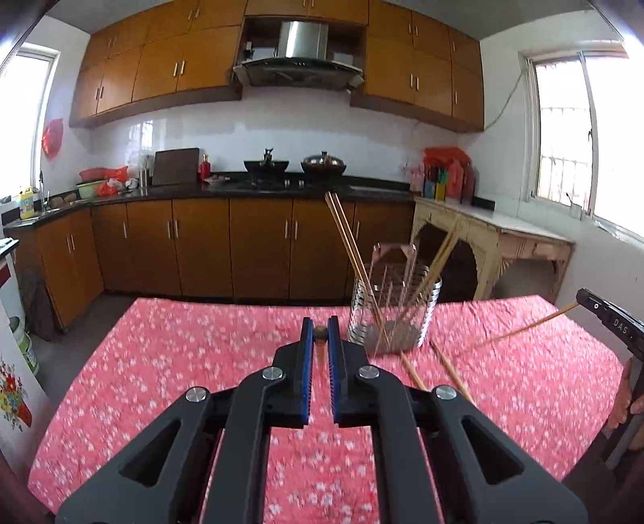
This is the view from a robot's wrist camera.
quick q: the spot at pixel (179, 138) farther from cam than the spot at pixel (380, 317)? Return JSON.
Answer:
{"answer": true}
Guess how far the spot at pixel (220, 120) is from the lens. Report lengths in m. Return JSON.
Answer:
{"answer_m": 1.60}
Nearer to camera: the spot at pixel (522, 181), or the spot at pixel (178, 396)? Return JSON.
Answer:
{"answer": "spot at pixel (178, 396)"}
